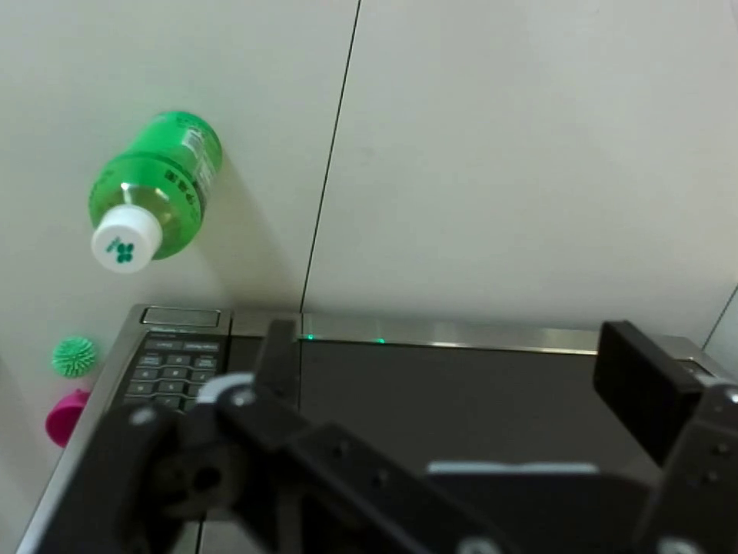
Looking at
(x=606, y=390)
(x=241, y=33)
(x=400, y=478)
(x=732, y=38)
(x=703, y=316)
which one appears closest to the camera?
(x=400, y=478)

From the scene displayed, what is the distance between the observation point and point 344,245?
0.522m

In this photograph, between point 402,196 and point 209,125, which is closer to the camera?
point 209,125

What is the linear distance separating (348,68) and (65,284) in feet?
1.040

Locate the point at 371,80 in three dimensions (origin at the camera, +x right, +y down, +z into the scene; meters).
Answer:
(0.002, -0.160, 0.461)

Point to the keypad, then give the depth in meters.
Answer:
[177, 360], 0.427 meters

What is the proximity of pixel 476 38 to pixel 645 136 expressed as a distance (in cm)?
18.4

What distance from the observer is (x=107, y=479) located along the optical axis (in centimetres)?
8.9

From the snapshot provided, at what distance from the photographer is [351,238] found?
1.710ft

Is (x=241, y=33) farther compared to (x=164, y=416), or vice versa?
(x=241, y=33)

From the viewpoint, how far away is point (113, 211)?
28.6 centimetres

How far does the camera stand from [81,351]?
51.5cm

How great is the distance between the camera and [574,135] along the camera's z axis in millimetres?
508

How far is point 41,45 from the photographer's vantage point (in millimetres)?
417

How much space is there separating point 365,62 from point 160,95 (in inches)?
6.53

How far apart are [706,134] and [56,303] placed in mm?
613

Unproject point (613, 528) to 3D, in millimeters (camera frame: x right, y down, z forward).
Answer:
(36, 37, 85)

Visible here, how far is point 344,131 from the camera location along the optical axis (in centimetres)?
47.6
